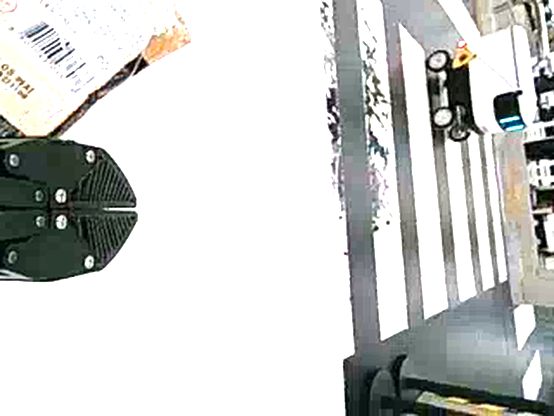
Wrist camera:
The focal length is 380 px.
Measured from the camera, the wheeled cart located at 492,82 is 3.08 m away.
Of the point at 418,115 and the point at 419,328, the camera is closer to the point at 419,328.
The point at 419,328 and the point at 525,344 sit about 4.47 m from each other.
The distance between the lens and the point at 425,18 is 3.55 m.
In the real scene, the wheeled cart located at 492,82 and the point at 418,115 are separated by 0.64 m, point to point.
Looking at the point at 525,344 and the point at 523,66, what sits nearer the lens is the point at 523,66.
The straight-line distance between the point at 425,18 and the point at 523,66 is 0.99 m.
